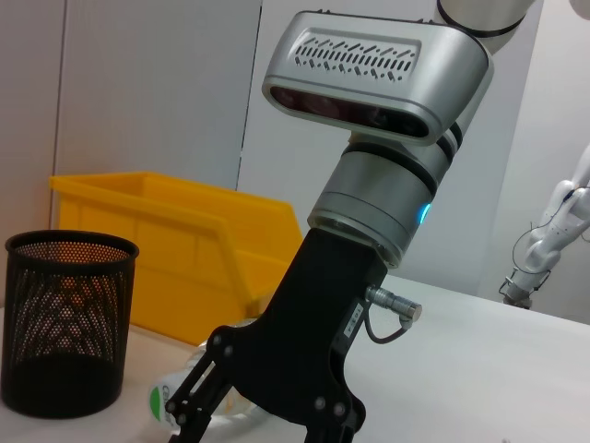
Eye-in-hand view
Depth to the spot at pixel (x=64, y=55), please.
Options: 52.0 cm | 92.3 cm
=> 52.0 cm
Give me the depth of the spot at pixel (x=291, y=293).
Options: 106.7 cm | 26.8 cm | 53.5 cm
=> 26.8 cm
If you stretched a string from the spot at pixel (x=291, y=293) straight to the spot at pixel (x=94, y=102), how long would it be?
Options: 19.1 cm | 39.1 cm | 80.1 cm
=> 39.1 cm
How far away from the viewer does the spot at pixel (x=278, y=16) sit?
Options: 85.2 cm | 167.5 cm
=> 85.2 cm
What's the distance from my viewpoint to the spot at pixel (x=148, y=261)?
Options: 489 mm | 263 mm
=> 489 mm
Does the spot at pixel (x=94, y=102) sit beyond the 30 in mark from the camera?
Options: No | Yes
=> No
